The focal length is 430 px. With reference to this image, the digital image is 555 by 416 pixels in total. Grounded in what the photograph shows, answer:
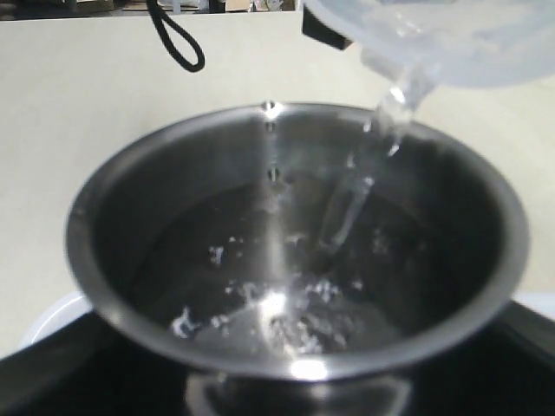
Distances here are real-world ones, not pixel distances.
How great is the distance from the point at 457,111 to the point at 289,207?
0.251 metres

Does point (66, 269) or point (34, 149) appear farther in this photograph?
point (34, 149)

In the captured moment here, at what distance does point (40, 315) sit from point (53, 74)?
261 millimetres

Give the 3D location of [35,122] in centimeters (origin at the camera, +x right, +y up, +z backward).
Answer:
(-16.9, 4.9, -30.3)

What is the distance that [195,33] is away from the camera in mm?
462

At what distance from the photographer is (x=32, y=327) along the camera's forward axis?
0.160m

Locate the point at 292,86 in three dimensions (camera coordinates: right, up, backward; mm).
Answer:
(13, 89, -359)

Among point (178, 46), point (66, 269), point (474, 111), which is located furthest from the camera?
point (178, 46)

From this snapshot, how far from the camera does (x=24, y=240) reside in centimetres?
21.0

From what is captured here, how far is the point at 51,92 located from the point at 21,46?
0.404 feet

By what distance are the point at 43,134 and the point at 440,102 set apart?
29.1 cm

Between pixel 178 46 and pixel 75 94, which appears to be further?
pixel 178 46

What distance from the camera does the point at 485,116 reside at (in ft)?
1.048

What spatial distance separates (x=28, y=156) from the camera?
10.59 inches

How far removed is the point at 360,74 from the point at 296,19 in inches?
6.61

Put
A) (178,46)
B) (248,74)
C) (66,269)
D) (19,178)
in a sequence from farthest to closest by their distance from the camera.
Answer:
(178,46), (248,74), (19,178), (66,269)

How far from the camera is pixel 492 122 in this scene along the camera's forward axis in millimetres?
312

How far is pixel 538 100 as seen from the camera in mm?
344

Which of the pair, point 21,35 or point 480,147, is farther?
point 21,35

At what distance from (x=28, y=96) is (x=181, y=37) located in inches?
6.71

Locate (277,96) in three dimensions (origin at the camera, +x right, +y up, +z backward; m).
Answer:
(0.001, 0.076, -0.342)

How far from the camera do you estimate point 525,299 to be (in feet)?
0.567

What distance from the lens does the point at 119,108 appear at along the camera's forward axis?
322mm
